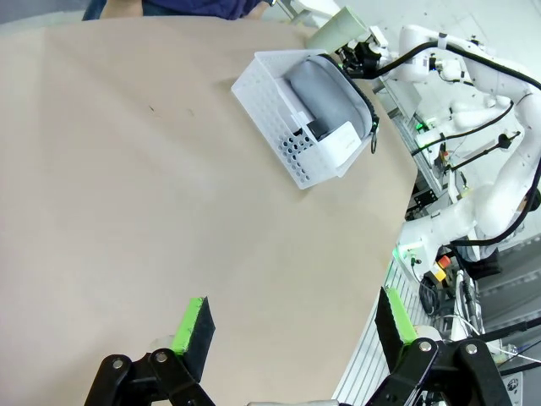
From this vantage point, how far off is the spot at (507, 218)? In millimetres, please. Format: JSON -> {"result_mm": 680}
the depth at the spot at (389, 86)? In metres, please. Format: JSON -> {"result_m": 1.69}
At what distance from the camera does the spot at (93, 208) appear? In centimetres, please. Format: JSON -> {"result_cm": 24}
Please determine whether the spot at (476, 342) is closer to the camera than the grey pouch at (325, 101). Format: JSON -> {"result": true}
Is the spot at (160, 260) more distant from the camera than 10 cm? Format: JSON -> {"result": true}
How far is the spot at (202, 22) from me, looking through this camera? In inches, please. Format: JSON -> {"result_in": 18}
